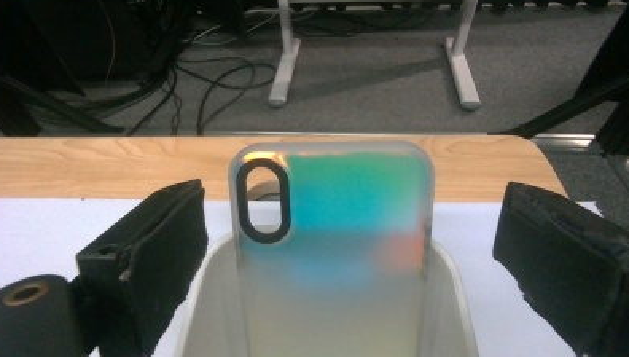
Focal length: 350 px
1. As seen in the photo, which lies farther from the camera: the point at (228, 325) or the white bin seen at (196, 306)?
The point at (228, 325)
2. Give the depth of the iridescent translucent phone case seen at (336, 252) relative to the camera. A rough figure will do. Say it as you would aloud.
Five inches
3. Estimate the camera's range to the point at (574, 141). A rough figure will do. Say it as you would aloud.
Forty-six inches
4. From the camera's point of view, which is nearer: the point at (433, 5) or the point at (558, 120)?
The point at (558, 120)
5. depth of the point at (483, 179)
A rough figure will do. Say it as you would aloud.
Twelve inches
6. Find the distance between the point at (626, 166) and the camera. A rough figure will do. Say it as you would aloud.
Forty-four inches
